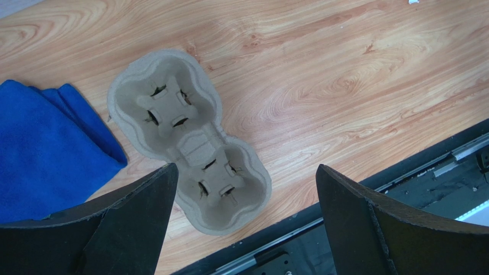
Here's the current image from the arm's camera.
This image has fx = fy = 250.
Q1. you're the gripper. is the grey-brown pulp cup carrier at (x=190, y=143) less than 200 millimeters from your fingertips? Write 1 for yes and 0 for no.
A1. 1

Q2. Give the distance from the end effector fingertips to the blue cloth at (x=46, y=149). Measure in mm.
A2. 273

